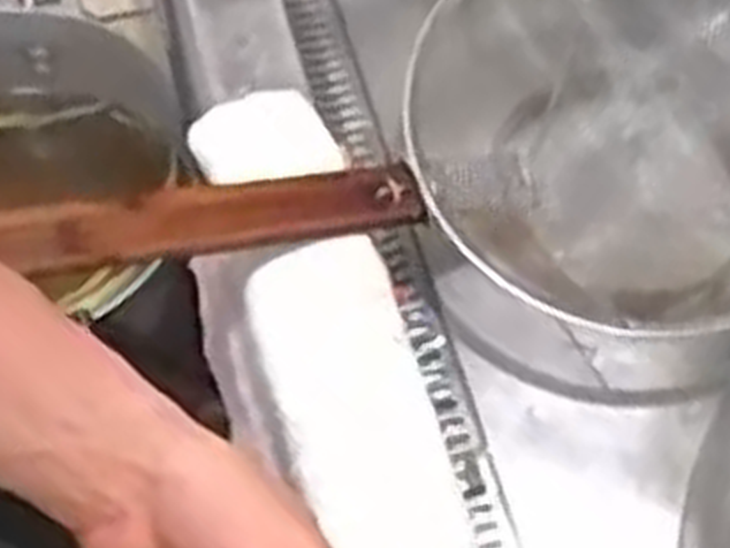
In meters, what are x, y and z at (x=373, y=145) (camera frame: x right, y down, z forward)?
(0.006, -0.089, 0.956)

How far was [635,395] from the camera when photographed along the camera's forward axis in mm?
867

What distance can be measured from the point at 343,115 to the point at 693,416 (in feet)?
1.017

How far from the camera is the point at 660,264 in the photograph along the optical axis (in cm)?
87.6

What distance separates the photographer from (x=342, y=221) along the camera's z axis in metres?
0.815

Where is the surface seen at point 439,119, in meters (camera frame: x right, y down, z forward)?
(0.047, -0.098, 0.870)

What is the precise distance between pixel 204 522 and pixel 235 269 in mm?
280

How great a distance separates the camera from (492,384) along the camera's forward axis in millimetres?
868

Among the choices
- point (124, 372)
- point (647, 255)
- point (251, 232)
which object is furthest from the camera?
point (647, 255)

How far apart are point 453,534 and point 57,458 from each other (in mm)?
255

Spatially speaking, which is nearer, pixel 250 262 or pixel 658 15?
pixel 250 262

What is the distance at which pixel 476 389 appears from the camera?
2.847ft

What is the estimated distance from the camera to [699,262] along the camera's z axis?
872 mm

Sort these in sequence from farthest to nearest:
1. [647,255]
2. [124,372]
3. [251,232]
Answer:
[647,255], [251,232], [124,372]

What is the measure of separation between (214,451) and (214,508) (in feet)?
0.071

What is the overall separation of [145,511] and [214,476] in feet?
0.096

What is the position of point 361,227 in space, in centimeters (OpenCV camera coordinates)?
(-0.2, -2.8, 82.4)

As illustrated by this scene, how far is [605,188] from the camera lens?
90.6 cm

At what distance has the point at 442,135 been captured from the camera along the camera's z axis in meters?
0.868

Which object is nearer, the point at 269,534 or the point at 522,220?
the point at 269,534

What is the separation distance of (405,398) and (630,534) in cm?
16.9

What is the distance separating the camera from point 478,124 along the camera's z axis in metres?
0.864
